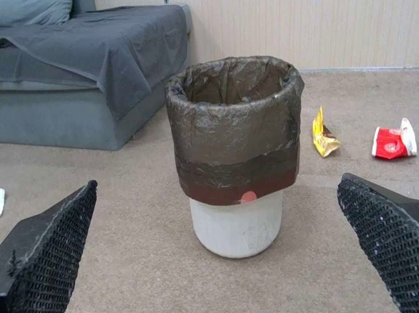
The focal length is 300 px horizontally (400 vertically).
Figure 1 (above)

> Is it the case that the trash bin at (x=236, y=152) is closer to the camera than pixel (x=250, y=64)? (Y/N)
Y
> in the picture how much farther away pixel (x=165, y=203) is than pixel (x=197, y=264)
~0.172 meters
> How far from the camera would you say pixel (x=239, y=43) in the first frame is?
~1.513 meters
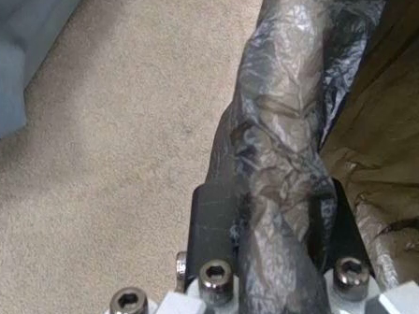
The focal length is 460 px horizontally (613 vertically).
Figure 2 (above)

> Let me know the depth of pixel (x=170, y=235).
~0.579 meters
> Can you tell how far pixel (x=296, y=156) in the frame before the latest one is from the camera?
~0.535 meters
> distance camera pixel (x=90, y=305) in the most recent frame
~0.535 meters
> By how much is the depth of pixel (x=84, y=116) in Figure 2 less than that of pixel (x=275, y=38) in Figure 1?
0.799 meters
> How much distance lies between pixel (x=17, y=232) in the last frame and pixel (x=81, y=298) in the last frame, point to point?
~0.109 meters
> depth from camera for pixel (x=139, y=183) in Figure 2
~0.612 meters
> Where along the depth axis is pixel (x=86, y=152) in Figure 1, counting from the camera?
~1.006 meters
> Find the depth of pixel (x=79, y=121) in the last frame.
~0.653 meters
